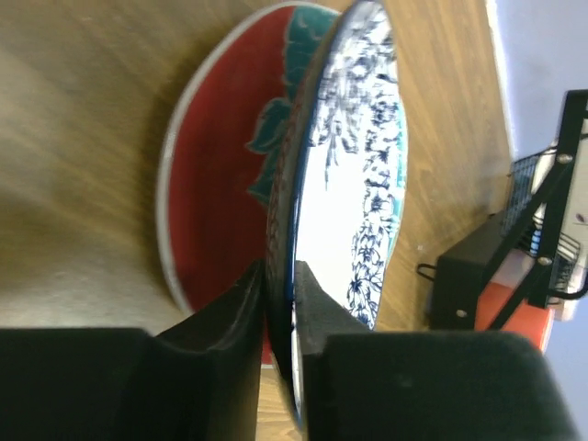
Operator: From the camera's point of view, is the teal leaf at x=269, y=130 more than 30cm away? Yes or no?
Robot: no
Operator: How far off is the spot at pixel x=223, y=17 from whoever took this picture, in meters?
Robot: approximately 0.180m
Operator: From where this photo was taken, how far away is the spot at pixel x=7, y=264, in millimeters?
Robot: approximately 134mm
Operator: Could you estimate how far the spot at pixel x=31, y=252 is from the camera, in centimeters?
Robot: approximately 13.9cm
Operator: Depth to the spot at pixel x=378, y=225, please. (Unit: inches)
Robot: approximately 10.3in
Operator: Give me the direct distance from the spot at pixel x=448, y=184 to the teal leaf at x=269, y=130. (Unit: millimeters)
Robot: approximately 331mm
